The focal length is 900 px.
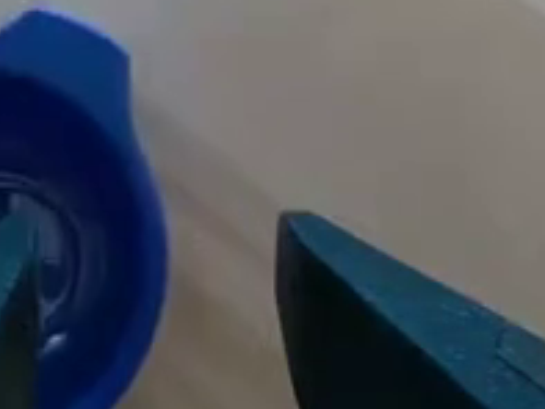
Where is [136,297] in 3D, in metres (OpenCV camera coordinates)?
(-0.018, 0.012, 0.120)

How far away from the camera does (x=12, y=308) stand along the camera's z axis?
7.9cm

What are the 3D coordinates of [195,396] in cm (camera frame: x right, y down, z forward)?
(-1.2, 2.7, 13.3)

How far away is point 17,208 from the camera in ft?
0.428

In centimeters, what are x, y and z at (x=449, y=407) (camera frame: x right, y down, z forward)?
(1.2, 1.5, 7.2)

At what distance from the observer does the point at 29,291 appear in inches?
3.40

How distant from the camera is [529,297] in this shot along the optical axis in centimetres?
13.7

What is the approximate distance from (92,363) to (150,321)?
0.034 ft

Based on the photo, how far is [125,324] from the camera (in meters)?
0.120

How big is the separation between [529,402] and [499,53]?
0.081m

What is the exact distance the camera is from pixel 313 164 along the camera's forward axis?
0.450ft

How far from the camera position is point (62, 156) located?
122 millimetres

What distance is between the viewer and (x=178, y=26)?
0.139m

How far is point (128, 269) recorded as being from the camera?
12.1 centimetres

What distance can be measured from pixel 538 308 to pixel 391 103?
34 millimetres
